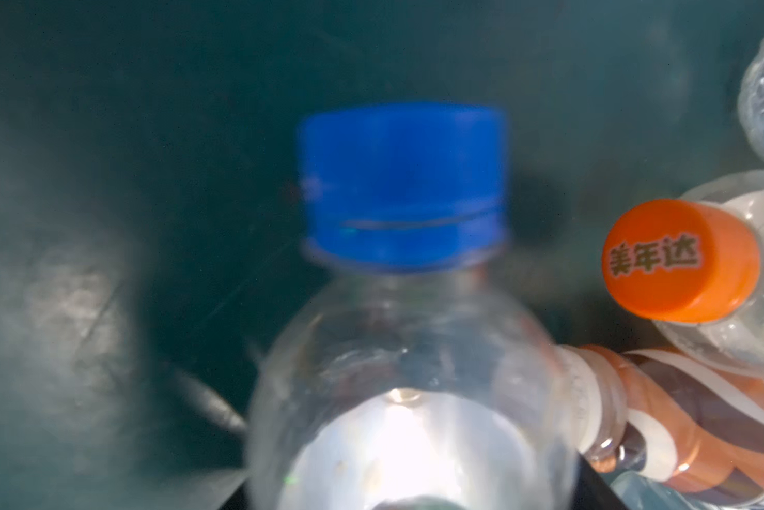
[request] On which side of the orange cap at column 682, row 253, right or left as the camera sees it, should a brace go so it doesn't tip when the gripper pulls it sideways?
[reply] Left
[request] Should the gripper head right in the camera's view if it wants to get sideways closer to the orange cap at column 682, row 253?
[reply] Yes
